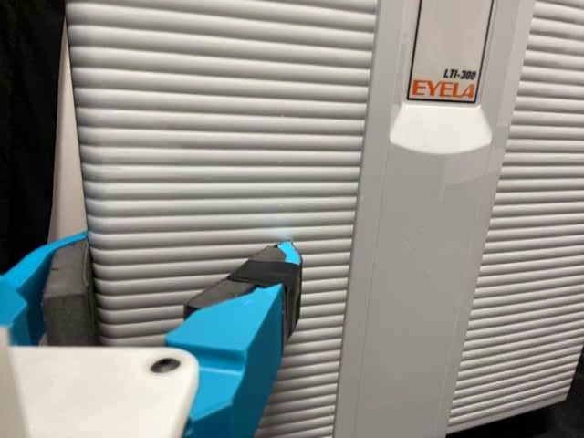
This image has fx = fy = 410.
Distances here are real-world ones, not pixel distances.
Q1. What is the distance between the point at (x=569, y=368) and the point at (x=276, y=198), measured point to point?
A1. 26.2 centimeters

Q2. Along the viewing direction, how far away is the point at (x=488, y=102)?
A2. 20.5 centimeters

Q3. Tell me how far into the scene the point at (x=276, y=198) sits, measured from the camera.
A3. 18.8 centimeters

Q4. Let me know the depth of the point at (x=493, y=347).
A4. 26.1 centimeters

